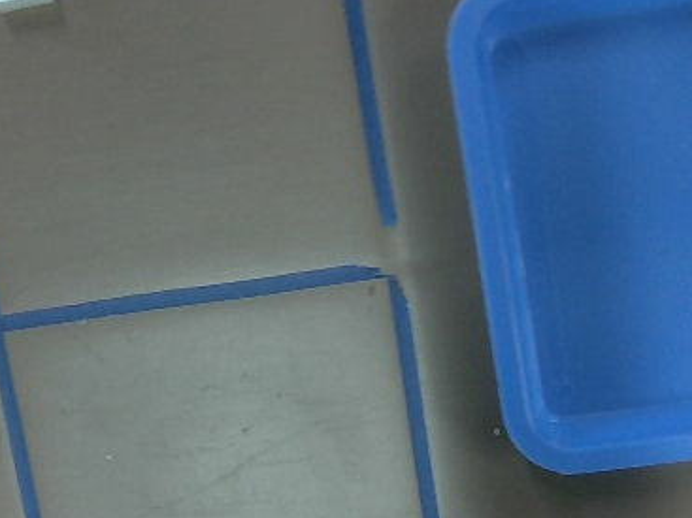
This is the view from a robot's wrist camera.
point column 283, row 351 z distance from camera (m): 0.509
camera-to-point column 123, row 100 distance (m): 0.509
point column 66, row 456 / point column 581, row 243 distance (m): 0.328
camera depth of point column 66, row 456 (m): 0.522
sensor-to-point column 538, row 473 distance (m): 0.501
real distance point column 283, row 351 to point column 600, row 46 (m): 0.244
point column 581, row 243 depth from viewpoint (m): 0.491
